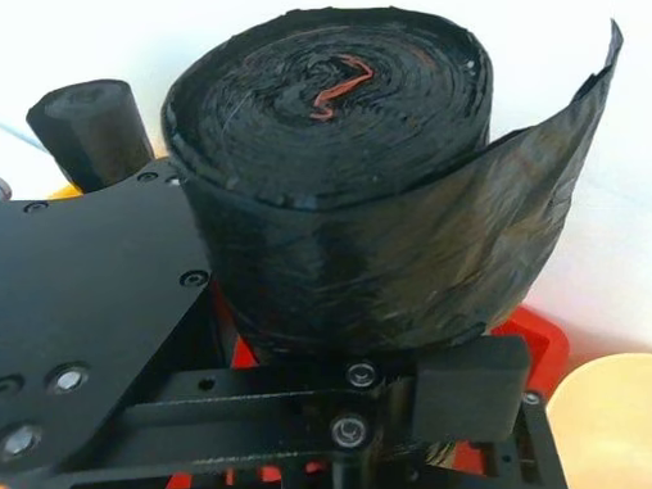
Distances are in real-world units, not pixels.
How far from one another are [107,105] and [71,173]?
4.4cm

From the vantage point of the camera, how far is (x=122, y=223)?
4.36 inches

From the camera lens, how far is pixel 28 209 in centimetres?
11.9

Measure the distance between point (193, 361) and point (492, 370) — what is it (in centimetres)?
5.1

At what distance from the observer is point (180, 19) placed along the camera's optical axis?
0.33 meters

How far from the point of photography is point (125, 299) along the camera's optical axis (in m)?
0.09

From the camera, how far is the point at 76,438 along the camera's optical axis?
0.07 m

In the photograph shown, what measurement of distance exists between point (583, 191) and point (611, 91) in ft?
0.16

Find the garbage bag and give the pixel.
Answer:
(343,172)

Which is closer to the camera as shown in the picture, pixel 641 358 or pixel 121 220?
pixel 121 220

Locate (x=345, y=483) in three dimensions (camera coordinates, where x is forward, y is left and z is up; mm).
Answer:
(82, -3, -39)

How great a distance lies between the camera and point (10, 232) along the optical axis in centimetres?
10.9

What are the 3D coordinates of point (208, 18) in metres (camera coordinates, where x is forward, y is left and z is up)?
(0.315, 0.073, 0.140)

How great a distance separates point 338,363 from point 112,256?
0.05 metres

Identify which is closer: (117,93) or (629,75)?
(629,75)

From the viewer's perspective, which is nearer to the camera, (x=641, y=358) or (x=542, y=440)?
(x=542, y=440)

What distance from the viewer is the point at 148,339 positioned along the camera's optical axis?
0.08m

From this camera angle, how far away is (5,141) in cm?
59.1
